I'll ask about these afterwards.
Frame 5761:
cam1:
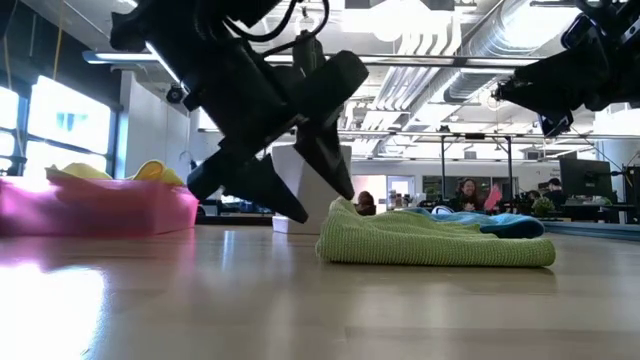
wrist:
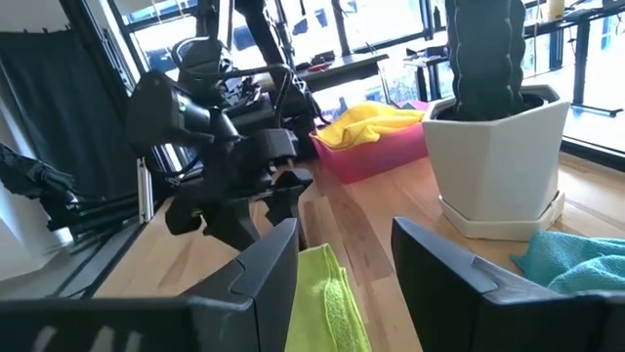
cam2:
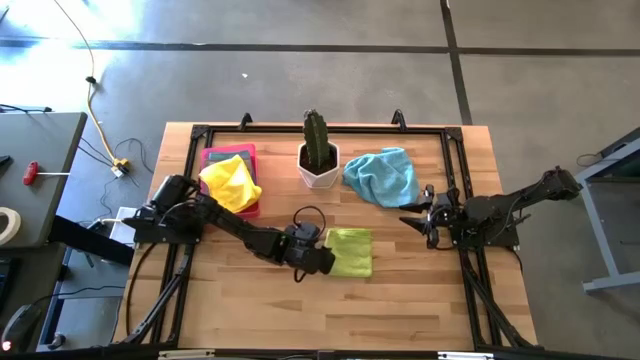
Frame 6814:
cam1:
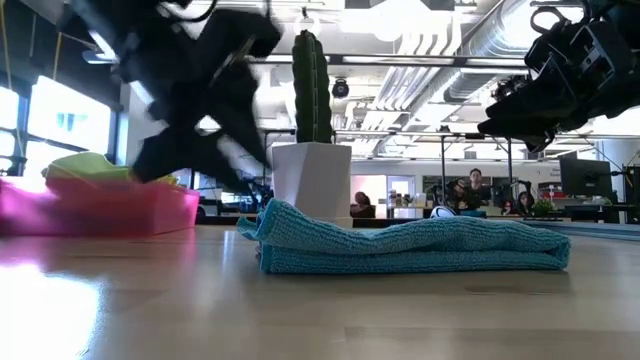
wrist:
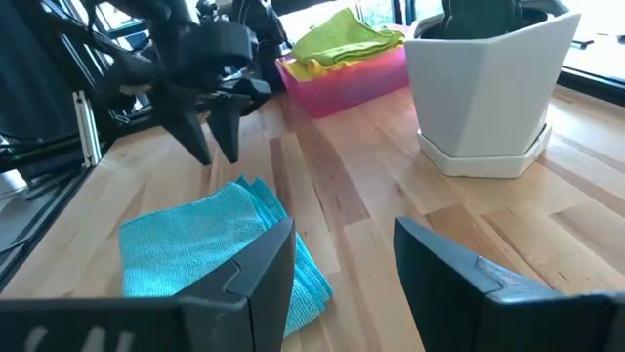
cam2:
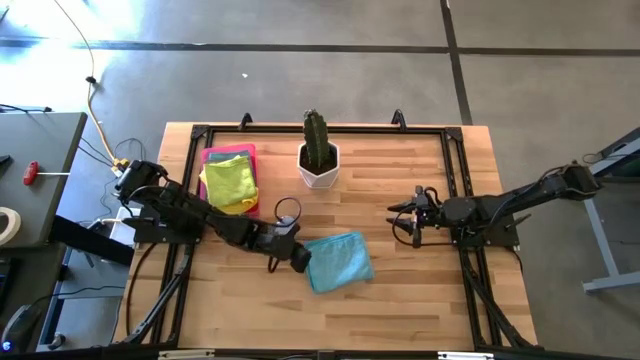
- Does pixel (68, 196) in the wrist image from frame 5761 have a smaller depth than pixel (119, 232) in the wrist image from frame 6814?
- No
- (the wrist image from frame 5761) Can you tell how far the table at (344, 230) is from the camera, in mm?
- 433 millimetres
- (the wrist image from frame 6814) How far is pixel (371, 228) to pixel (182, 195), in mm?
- 260 millimetres
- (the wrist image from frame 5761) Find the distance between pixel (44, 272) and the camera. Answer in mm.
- 2379 millimetres
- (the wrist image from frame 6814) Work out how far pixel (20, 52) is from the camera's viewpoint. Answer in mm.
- 605 millimetres
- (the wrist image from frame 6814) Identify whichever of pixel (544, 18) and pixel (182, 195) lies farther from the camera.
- Pixel (182, 195)
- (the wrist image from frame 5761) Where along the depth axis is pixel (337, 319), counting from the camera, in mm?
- 289 millimetres
